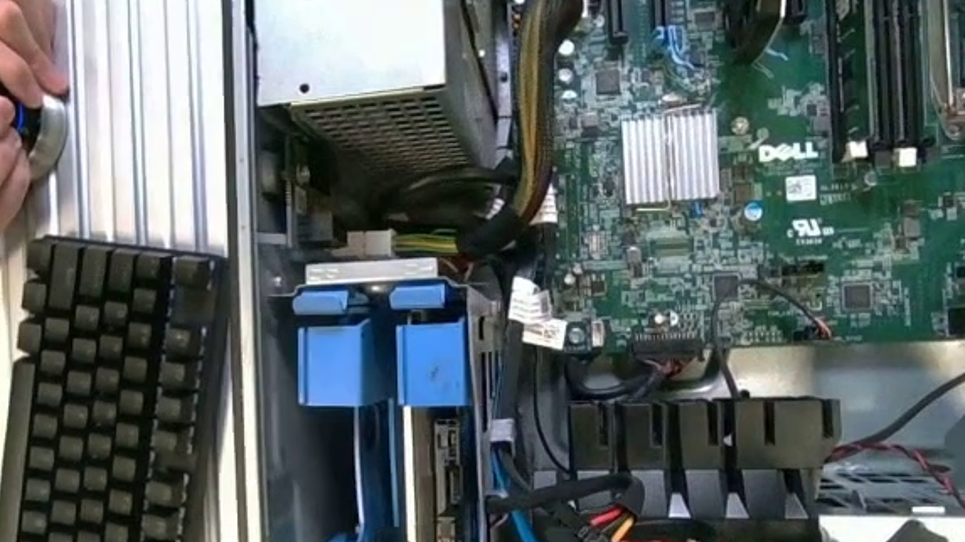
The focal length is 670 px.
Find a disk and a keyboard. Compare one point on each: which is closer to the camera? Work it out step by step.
Disk: at (401, 391), depth: about 21.4 cm
Keyboard: at (98, 473), depth: about 38.2 cm
Comparison: 21.4 < 38.2
Closer to the camera: disk
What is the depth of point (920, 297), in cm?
30.8
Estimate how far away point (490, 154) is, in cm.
32.2
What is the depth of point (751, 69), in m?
0.323
